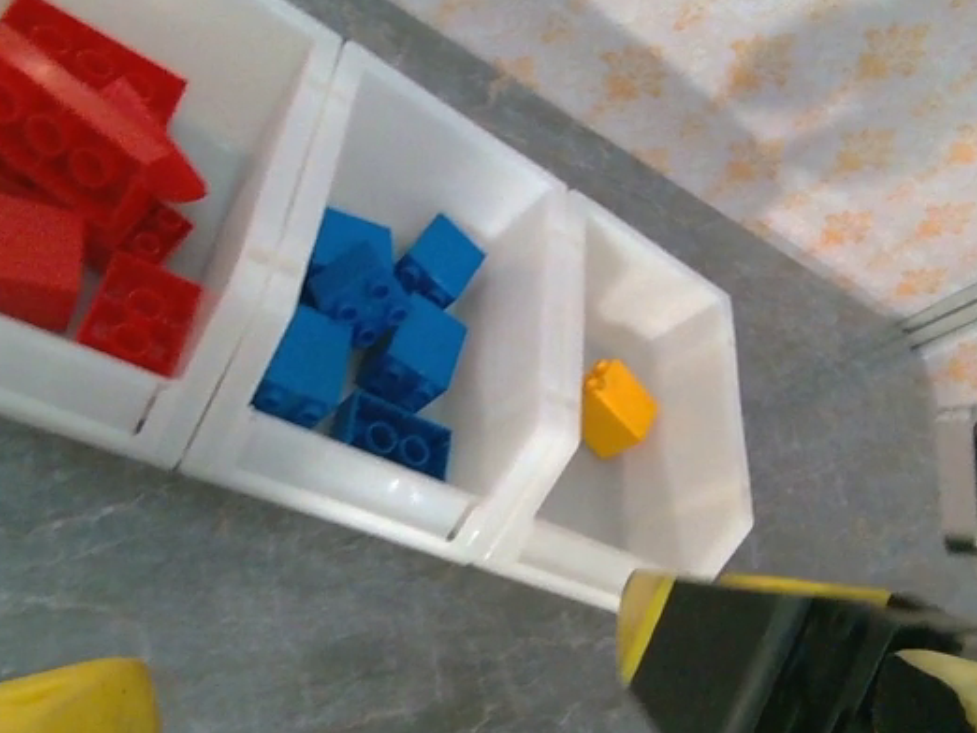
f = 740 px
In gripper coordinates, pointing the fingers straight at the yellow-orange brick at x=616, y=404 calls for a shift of 55 mm to the right and 89 mm down.
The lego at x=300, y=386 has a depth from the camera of 277 mm.
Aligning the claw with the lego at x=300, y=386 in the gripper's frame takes 80 mm to the left and 37 mm down.
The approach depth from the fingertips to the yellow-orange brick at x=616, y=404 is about 284 mm.
